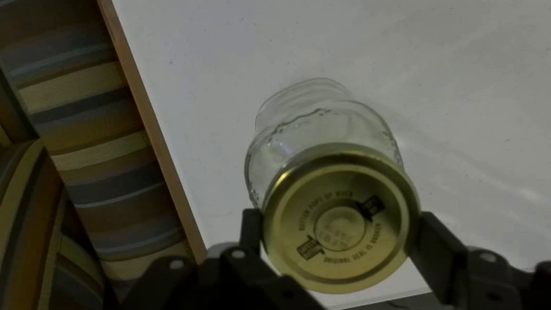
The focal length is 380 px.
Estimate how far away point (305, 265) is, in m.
0.163
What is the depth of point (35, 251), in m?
0.403
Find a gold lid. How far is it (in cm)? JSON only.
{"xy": [341, 208], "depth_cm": 15.5}
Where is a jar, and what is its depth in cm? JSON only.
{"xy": [331, 190], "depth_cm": 15.5}
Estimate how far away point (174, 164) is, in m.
0.335
